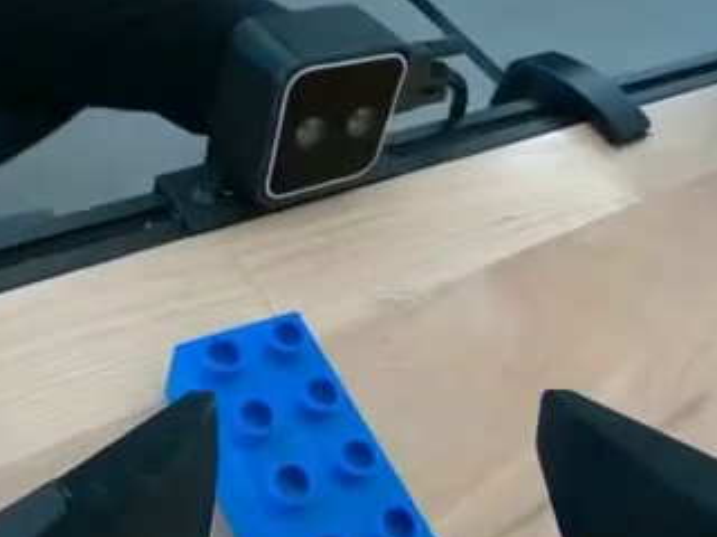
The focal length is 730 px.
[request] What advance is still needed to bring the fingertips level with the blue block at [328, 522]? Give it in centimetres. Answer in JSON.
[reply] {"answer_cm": 2.8}
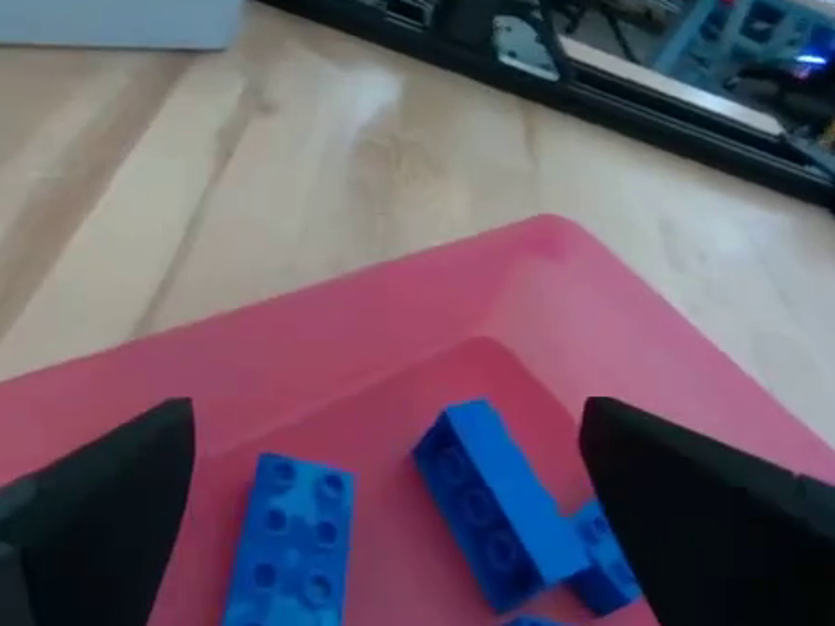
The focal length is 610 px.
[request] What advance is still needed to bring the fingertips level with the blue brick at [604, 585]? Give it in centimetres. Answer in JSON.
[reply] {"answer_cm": 6.2}
